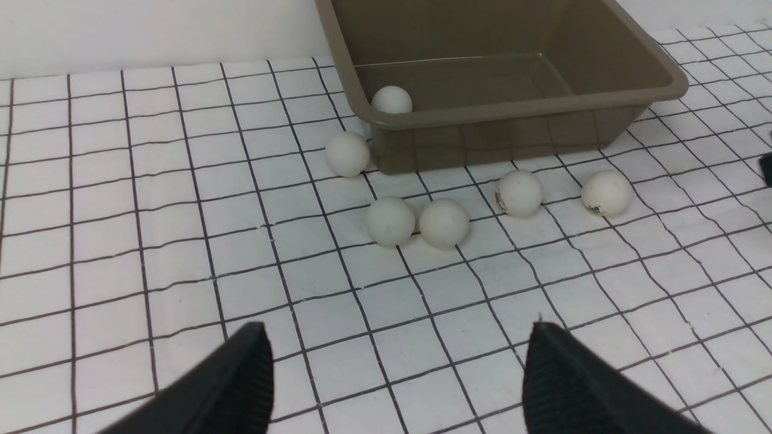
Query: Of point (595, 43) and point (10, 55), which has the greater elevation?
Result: It's point (595, 43).
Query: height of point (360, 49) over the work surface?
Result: Its height is 0.019 meters.
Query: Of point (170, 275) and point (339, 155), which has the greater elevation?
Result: Point (339, 155) is higher.
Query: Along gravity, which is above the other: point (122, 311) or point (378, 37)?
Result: It's point (378, 37).
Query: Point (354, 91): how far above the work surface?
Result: Its height is 0.084 meters.
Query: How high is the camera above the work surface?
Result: It's 0.352 meters up.
